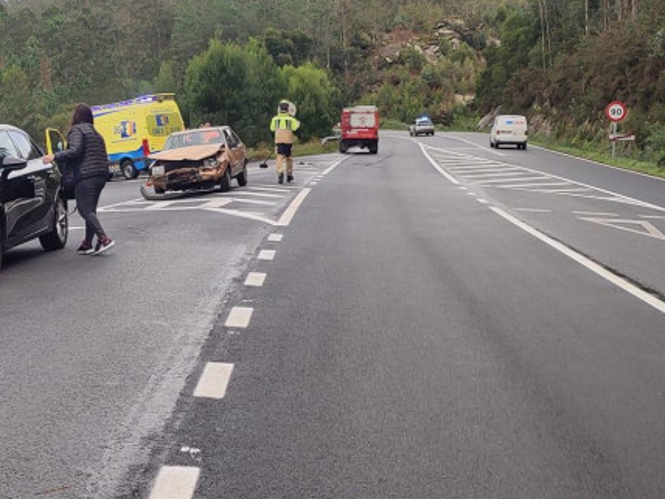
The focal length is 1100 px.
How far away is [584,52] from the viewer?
69.7m

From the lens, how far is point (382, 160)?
4497cm

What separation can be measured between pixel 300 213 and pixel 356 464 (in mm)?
14152

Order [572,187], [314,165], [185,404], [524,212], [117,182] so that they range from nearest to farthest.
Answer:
[185,404], [524,212], [572,187], [117,182], [314,165]

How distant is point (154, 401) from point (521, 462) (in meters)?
2.03

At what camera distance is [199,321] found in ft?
28.1

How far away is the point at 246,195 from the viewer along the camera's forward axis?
2431cm

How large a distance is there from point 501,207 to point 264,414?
15.4m

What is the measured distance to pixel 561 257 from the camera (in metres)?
13.1

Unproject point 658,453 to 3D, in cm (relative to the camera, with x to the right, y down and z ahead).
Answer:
(153, 97, 538)

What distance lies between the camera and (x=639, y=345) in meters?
8.03

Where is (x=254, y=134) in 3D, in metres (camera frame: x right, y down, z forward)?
(-4.41, -6.42, 61.40)

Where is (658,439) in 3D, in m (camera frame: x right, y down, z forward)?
(1.60, 0.94, 5.62)

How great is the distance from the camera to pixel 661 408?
6250 mm

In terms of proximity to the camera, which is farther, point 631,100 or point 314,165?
point 631,100

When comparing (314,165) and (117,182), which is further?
(314,165)

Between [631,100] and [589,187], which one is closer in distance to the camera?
[589,187]

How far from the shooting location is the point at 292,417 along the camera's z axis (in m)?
5.78

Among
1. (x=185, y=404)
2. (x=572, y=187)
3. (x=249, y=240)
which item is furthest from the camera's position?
(x=572, y=187)

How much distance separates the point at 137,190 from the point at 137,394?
2316cm

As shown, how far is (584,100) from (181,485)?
60448 millimetres

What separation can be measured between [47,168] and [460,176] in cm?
2058

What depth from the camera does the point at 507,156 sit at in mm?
48917
